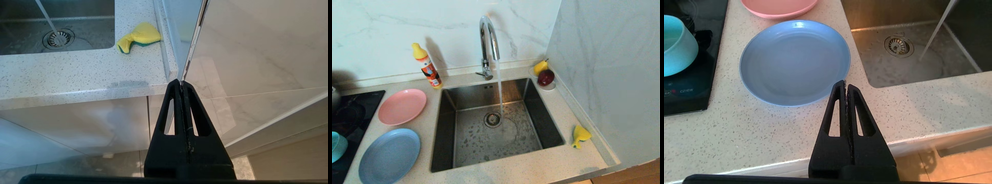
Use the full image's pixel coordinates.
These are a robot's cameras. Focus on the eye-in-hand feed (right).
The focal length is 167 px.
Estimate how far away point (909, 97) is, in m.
0.295
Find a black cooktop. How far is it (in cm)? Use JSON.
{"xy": [687, 89], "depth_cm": 28.4}
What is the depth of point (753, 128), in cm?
26.2
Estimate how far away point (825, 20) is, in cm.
38.7
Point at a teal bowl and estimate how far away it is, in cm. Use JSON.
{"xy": [678, 48], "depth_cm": 26.8}
